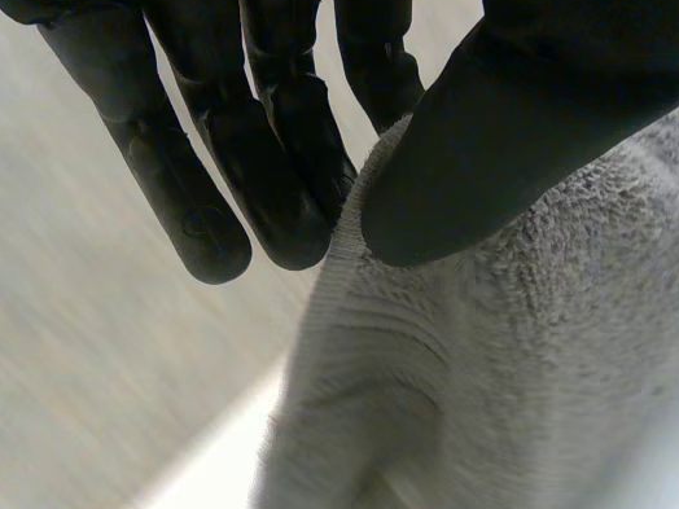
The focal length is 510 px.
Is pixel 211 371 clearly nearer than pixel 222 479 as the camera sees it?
No

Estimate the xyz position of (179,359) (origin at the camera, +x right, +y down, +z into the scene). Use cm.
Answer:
(-20.2, 13.3, 64.1)

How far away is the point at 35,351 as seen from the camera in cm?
57.2

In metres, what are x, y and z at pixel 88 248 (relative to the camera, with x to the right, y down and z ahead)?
(-0.292, -0.007, 0.599)

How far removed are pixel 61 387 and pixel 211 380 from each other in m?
0.172

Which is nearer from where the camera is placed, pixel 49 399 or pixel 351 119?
pixel 49 399

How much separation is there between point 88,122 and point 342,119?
0.333 metres

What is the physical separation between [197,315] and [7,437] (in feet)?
0.796

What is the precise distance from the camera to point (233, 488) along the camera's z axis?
1.598 feet

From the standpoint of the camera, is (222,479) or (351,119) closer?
(222,479)

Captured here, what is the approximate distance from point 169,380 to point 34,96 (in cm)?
36.2

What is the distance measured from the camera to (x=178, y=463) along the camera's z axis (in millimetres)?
603

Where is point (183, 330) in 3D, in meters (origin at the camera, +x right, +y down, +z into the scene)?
(-0.197, 0.097, 0.644)

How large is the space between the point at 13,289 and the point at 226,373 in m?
0.262

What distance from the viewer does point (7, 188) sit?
565mm

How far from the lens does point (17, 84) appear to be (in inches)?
22.50

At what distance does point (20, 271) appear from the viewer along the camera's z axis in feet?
1.864

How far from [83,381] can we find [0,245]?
0.176 m

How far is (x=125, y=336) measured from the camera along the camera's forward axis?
24.17 inches

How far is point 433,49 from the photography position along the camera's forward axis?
82.3 cm

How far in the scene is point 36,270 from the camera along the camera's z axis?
22.64 inches
